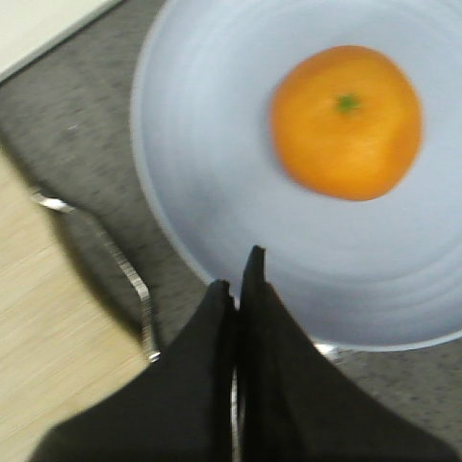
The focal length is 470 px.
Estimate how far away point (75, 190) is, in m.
0.27
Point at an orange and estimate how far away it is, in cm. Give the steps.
Location: (346, 124)
Opposite edges: (346, 46), (346, 198)
Size in the image = 198 - 46 = 152 px
Real size: about 7.4 cm
Distance = focal length * real size / size in the image = 470 * 7.4 / 152 = 22.9 cm
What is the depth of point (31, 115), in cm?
27.2
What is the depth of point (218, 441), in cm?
6.4
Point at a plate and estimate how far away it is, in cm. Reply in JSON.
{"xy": [420, 265], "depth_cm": 26.0}
